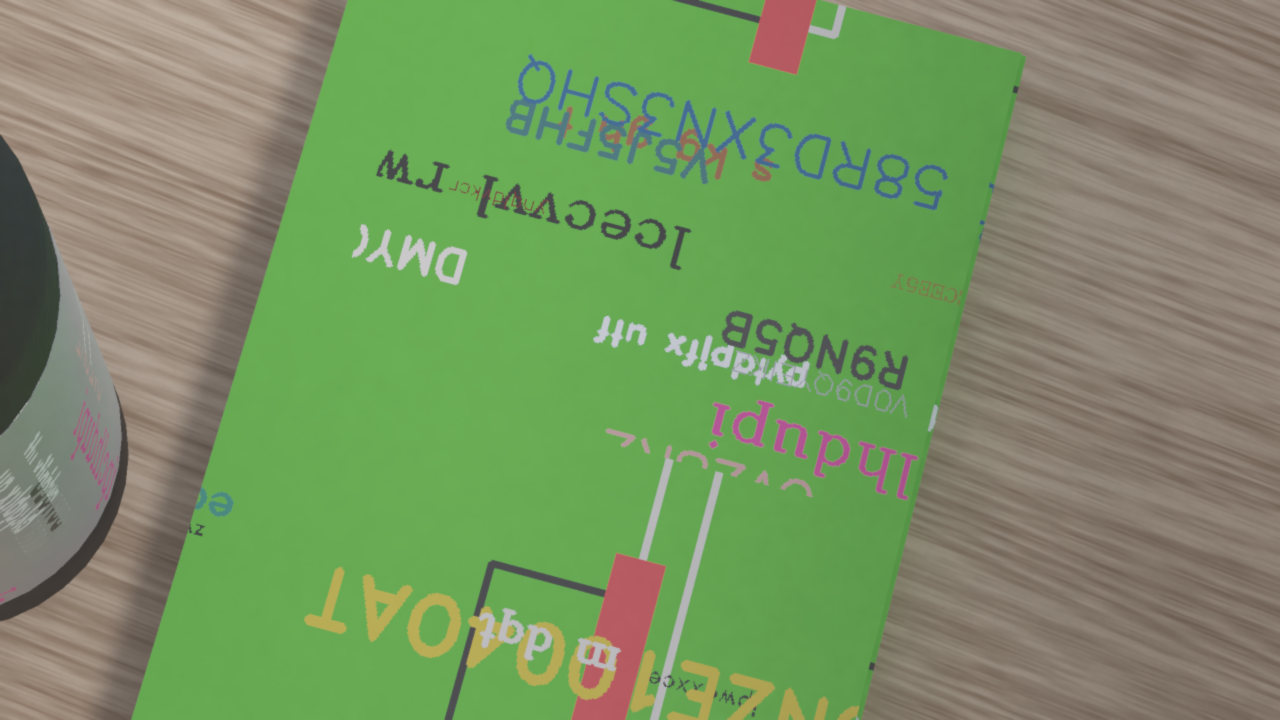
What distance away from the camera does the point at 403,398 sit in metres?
0.64

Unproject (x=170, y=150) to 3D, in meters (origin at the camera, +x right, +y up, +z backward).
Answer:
(-0.088, 0.039, -0.674)

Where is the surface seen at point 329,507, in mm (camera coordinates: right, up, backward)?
(-55, -26, -639)

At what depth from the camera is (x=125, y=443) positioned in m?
0.65

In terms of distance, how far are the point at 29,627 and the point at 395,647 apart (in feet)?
0.23

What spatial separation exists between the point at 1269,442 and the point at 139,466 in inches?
8.26

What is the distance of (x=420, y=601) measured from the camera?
635 millimetres

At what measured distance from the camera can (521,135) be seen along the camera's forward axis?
2.156 feet

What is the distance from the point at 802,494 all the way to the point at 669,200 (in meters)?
0.06

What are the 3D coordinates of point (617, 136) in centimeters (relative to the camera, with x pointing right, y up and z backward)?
(-0.4, 4.1, -65.8)

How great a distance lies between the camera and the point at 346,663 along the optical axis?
2.074 feet

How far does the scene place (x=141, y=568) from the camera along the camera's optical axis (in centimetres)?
65.4

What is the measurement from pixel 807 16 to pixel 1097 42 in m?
0.06

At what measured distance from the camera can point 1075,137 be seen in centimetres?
68.2

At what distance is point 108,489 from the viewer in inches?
25.11

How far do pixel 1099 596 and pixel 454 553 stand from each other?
12.0 cm

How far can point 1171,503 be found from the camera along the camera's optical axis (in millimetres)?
666

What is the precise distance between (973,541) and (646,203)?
8.7 cm
